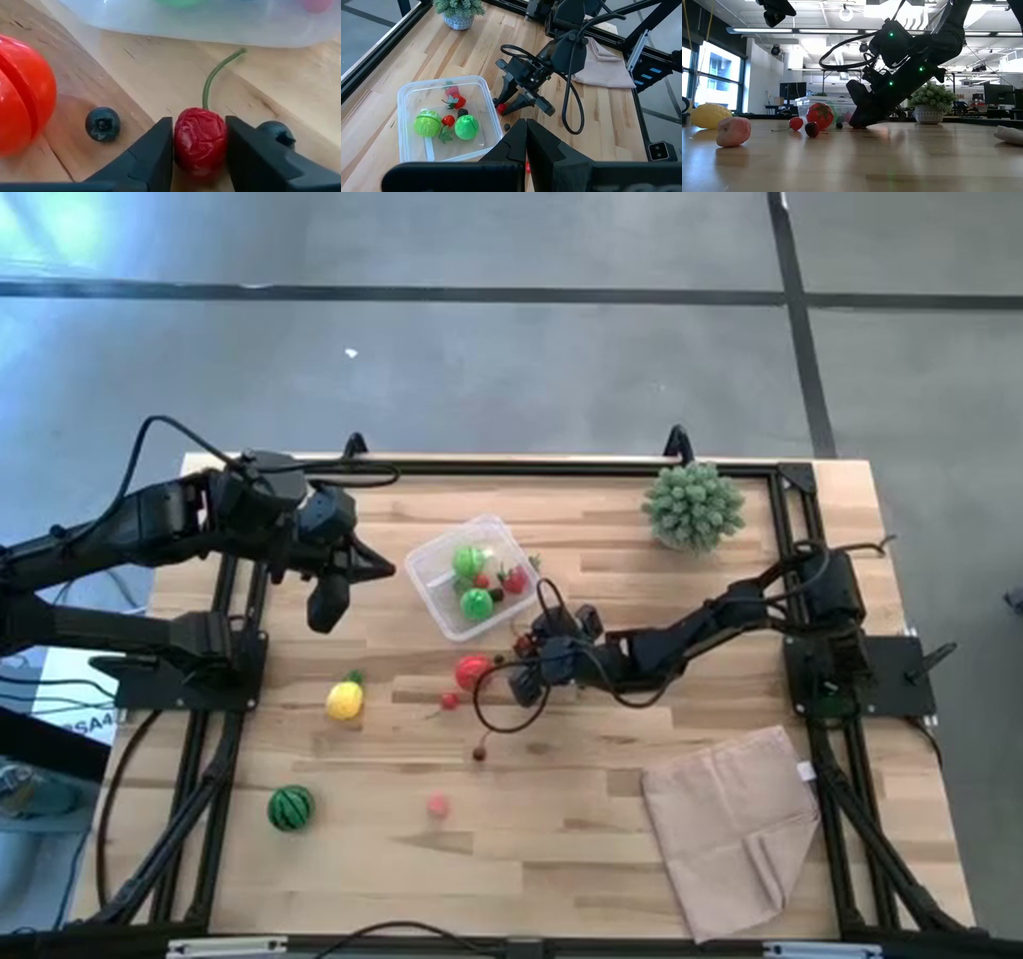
**Question:** Which one is more in the foreground, the spot at pixel (246, 142) or the spot at pixel (302, 116)? Tell me briefly.
**Answer:** The spot at pixel (246, 142) is nearer.

**Question:** Estimate the camera's range to the wrinkled red cherry at (198, 141). Use centimeters. Tell me briefly.
**Answer:** Roughly 9.3 centimeters from the viewpoint.

**Question:** How far off is the spot at pixel (164, 56) from whoever took this picture, in centimeters? Tell me briefly.
**Answer:** Around 13.7 centimeters.

